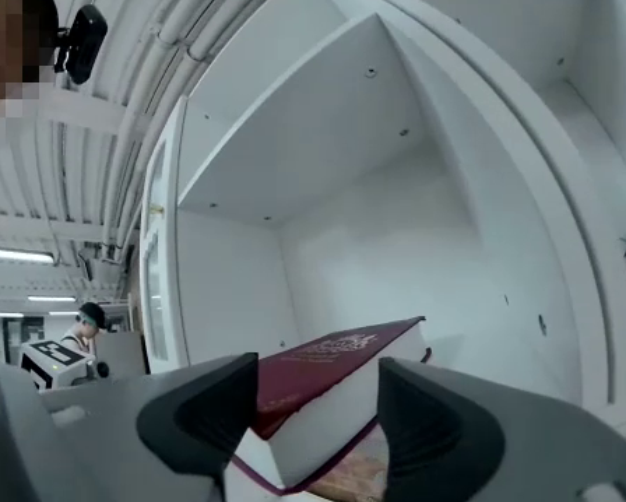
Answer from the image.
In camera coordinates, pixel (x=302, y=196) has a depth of 39.6 cm.
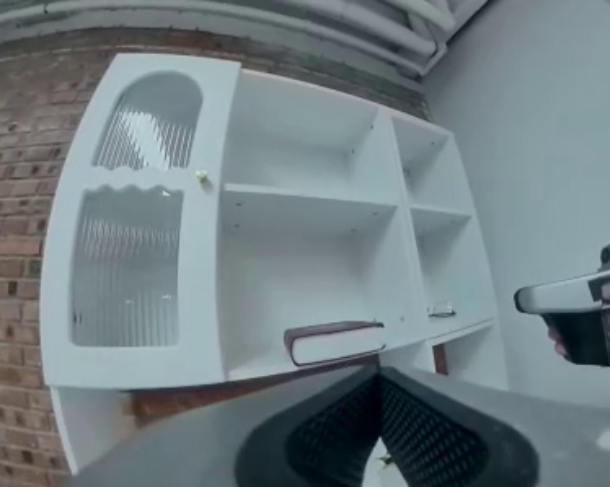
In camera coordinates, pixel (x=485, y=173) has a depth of 83.1 cm.
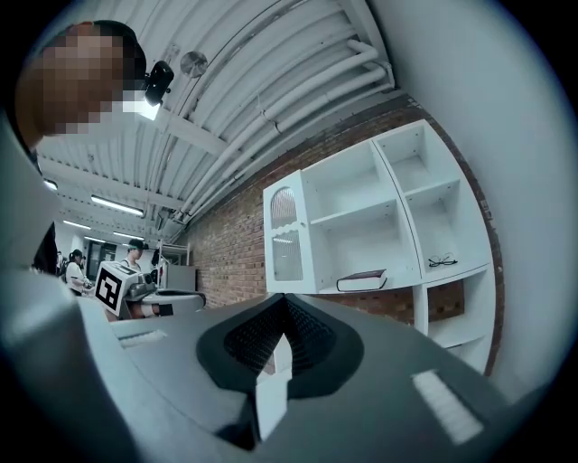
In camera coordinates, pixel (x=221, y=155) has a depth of 123.8 cm.
